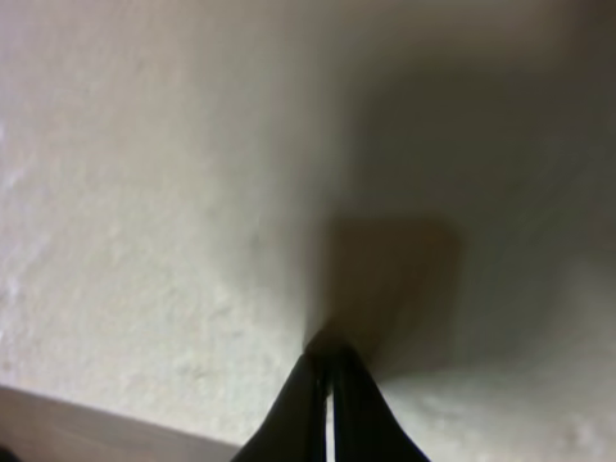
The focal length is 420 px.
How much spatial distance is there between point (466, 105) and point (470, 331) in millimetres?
54

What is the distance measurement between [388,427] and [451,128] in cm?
6.2

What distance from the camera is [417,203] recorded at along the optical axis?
0.095 metres

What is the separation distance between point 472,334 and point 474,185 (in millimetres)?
37

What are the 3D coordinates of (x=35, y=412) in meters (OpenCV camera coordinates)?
(-0.178, 0.119, 0.285)

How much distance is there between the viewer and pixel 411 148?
92 millimetres

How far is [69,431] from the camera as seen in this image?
28.3 cm

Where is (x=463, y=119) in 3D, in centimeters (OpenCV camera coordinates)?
(3.4, -2.4, 8.8)

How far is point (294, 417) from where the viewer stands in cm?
6.4

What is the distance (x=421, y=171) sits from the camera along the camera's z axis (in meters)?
0.093

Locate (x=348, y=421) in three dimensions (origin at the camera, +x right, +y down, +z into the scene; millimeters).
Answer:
(6, 28, 62)

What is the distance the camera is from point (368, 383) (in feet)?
0.242

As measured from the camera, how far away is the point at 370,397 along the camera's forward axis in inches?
2.69

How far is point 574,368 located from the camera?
98mm

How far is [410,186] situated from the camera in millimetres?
94
